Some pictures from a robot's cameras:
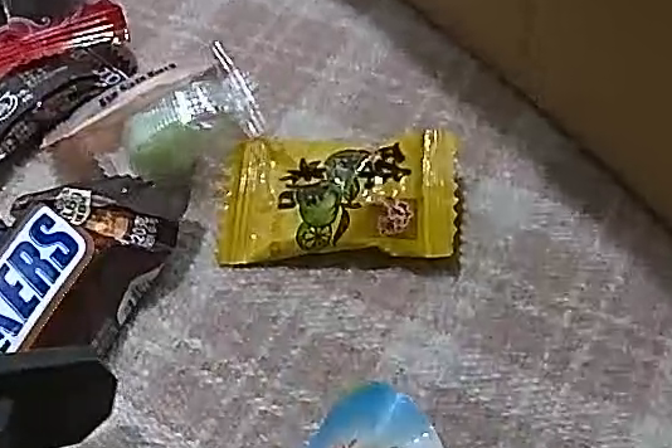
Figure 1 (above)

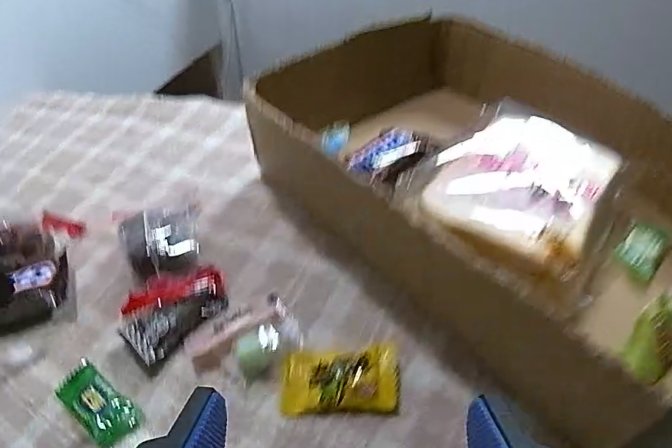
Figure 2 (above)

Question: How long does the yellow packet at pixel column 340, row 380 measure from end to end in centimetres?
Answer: 4.9 centimeters

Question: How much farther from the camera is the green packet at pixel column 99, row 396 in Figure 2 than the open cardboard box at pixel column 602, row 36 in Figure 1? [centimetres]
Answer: 6.1 centimeters

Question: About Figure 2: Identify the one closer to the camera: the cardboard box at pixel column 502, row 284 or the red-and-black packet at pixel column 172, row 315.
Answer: The cardboard box

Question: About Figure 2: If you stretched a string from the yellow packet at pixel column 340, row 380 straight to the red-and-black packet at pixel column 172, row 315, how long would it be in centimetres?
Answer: 8.6 centimeters

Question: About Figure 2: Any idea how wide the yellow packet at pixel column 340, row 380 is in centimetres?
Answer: 2.5 centimeters

